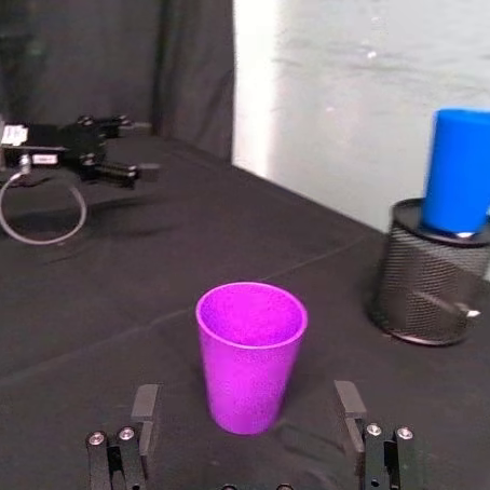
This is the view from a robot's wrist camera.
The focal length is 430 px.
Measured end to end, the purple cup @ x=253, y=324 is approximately 94 mm.
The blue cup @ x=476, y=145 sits 285 mm from the camera.
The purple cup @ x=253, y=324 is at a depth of 295 mm.
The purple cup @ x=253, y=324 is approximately 58 mm in width.
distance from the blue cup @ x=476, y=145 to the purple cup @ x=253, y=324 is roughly 194 mm
